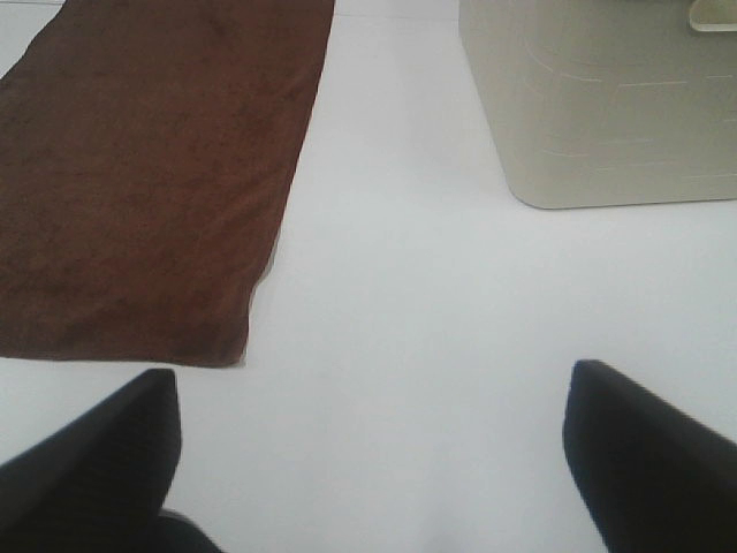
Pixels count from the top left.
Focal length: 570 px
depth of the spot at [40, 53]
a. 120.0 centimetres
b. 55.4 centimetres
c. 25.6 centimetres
b. 55.4 centimetres

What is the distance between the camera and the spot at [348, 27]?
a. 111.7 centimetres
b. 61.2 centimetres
b. 61.2 centimetres

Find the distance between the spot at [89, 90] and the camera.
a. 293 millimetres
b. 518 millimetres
b. 518 millimetres

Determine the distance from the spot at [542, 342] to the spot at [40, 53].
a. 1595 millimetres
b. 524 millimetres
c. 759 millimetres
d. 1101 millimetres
b. 524 millimetres

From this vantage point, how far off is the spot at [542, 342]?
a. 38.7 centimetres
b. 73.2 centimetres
a. 38.7 centimetres

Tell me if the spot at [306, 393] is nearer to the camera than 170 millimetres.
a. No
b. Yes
a. No

